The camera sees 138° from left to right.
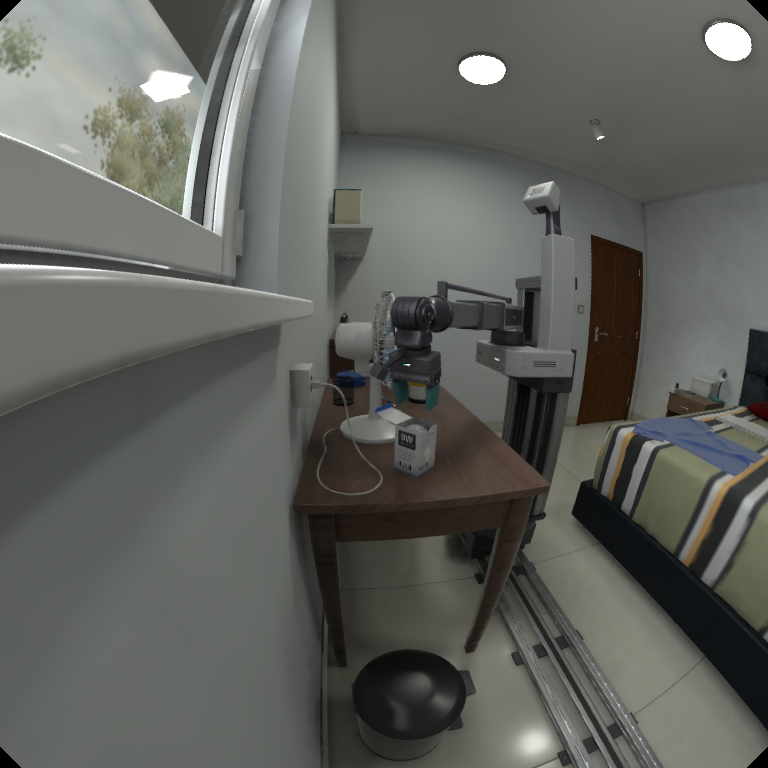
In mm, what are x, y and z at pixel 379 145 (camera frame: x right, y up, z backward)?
(-38, 2037, -2191)

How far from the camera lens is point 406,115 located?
1838mm

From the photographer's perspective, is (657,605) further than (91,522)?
Yes

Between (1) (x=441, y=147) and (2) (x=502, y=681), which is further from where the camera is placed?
(1) (x=441, y=147)

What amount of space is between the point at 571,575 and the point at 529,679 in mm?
605

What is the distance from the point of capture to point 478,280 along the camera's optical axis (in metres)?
2.560

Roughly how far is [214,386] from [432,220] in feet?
8.527

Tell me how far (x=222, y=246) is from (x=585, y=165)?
3372mm

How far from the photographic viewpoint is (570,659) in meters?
0.695

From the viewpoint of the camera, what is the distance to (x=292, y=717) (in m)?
0.309

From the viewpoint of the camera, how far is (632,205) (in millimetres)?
2500

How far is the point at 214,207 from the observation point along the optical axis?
379mm

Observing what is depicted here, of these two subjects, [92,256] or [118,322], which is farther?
[92,256]

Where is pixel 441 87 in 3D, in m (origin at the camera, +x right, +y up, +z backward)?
(0.382, 1.969, -1.439)

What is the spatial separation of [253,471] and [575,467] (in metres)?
2.497

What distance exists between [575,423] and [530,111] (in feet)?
9.840

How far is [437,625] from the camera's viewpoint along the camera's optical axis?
959 mm

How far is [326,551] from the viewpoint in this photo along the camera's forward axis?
61.9cm

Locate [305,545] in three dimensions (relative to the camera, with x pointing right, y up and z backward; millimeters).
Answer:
(-201, -414, -727)

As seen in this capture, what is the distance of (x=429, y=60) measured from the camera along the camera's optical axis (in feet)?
3.828

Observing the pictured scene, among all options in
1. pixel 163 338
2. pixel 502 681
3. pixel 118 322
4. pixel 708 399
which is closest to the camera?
pixel 118 322

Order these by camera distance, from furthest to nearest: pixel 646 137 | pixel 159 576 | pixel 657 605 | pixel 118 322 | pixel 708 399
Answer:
pixel 708 399
pixel 646 137
pixel 657 605
pixel 159 576
pixel 118 322

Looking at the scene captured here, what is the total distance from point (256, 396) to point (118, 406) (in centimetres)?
27.5
